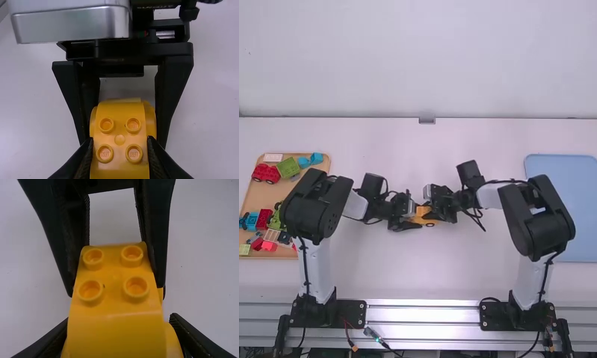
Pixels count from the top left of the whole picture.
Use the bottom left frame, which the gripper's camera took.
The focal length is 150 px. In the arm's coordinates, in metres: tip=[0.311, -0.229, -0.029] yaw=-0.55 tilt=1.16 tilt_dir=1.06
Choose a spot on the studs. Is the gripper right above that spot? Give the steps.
Studs: pixel (135, 286)
Going straight down, the gripper lands at: (123, 322)
Error right in the image ≈ 0.010 m
Error up in the image ≈ -0.002 m
Image right, in the arm's axes = (cos(yaw), sin(yaw)) = (cos(-0.55), sin(-0.55)) = (0.853, -0.523)
Image up, in the arm's axes = (-sin(yaw), cos(yaw)) = (0.523, 0.853)
Move = error right × image right + error up × image up = 0.010 × (0.853, -0.523) + (-0.002) × (0.523, 0.853) = (0.007, -0.007) m
Target = tip + move = (0.311, -0.229) + (0.007, -0.007) = (0.318, -0.236) m
Length of the move = √(0.007² + (-0.007)²) = 0.010 m
Lined up (within 0.02 m)? 0.010 < 0.02, so yes
